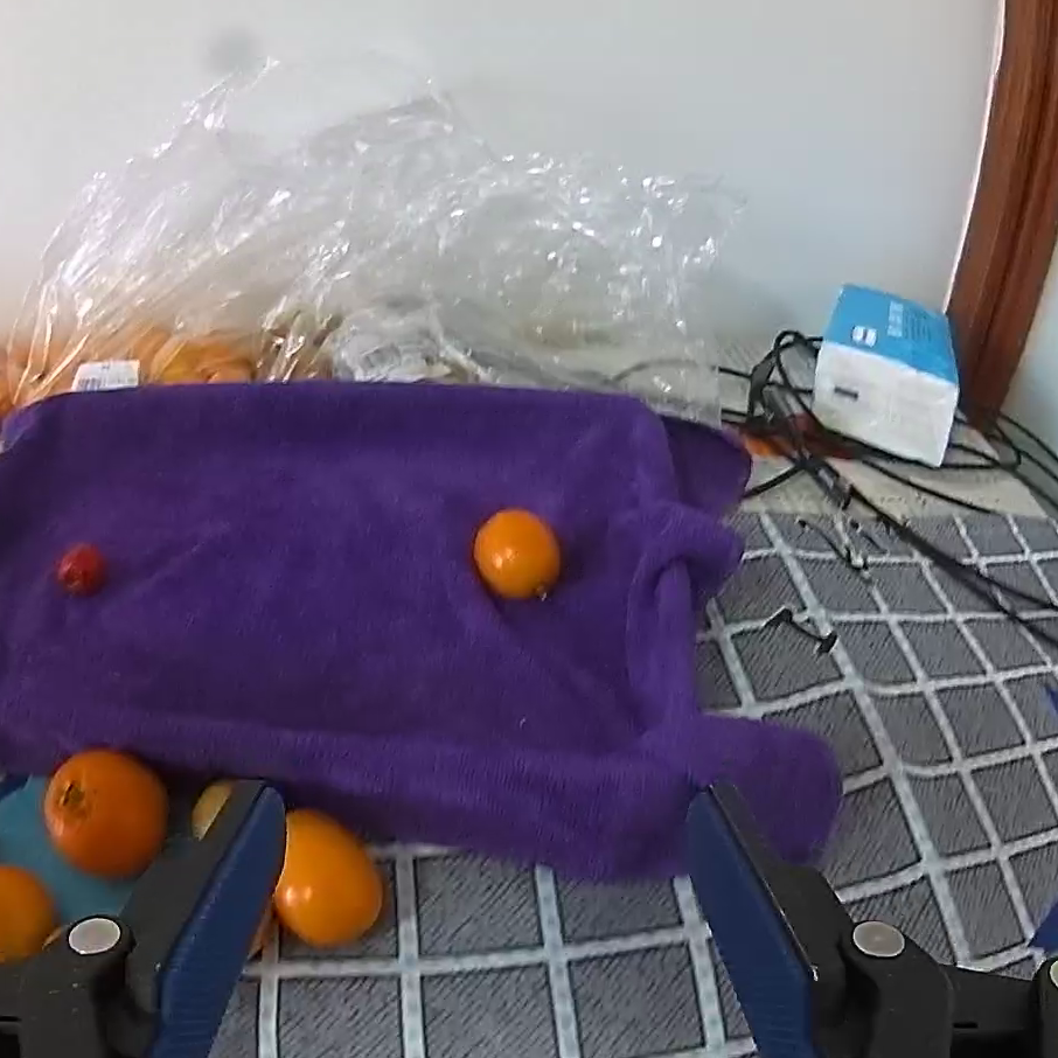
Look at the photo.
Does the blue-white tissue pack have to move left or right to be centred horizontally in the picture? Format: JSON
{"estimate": "left"}

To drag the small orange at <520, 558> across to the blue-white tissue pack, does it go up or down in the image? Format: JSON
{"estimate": "up"}

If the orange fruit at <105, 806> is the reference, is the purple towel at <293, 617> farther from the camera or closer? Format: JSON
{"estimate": "farther"}

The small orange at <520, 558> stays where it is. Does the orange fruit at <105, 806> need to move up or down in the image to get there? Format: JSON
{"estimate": "up"}

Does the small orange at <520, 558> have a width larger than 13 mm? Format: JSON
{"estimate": true}

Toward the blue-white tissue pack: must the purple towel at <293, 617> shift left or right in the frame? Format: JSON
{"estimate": "right"}

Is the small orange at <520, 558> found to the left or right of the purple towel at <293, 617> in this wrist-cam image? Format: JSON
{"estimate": "right"}

